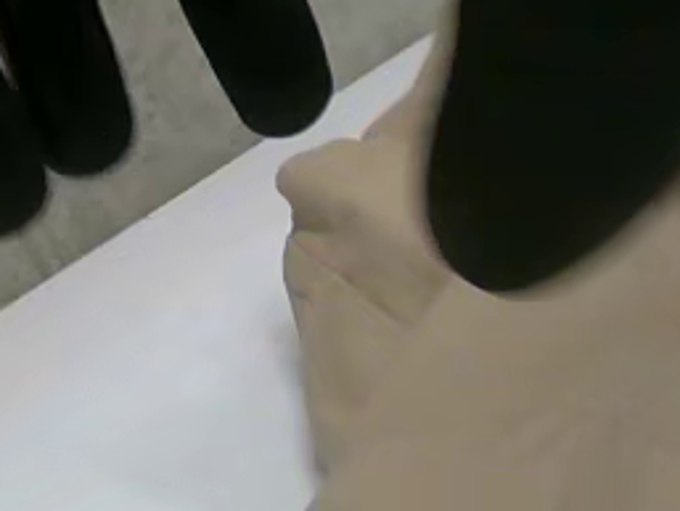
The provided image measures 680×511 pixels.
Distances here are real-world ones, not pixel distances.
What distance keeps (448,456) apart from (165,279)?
342mm

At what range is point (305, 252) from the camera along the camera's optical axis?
1.130 feet

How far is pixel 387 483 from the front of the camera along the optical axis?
0.208 m

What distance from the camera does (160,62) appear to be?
684mm

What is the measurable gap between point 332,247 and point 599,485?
149mm

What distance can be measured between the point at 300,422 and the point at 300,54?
207 millimetres

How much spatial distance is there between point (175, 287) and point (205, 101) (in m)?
0.229

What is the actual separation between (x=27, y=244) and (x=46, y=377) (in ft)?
0.659

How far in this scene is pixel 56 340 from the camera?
51.2 centimetres

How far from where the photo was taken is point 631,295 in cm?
24.1

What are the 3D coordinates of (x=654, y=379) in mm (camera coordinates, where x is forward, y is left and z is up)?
(222, -62, -25)

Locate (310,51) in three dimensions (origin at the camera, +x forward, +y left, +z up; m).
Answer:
(0.155, 0.005, 0.030)

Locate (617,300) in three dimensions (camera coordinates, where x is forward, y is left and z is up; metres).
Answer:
(0.241, -0.059, -0.010)

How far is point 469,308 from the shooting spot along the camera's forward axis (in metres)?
0.251

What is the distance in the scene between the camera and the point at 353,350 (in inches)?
11.88

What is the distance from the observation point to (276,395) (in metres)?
0.365

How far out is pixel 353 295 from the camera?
314 mm
